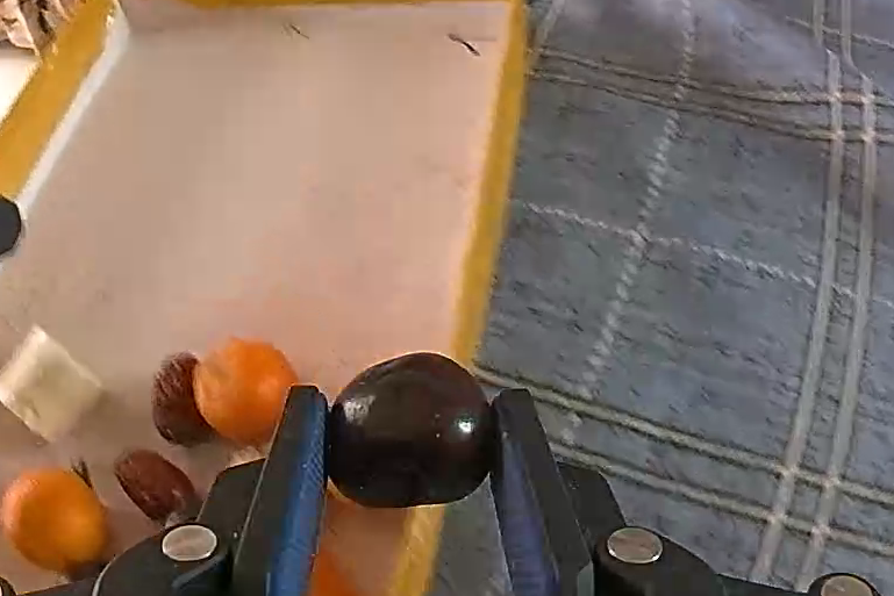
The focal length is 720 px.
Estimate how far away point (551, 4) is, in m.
0.345
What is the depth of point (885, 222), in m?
0.230
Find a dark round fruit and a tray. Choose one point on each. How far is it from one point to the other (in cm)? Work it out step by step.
Dark round fruit: at (414, 429), depth ≈ 11.3 cm
Tray: at (272, 141), depth ≈ 31.9 cm
Gap in the image plane ≈ 9.3 cm
Depth gap = 31.9 - 11.3 = 20.6 cm
Total distance = √(gap in the image plane² + depth gap²) = √(9.3² + 20.6²) = 22.6 cm
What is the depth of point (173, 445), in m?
0.235
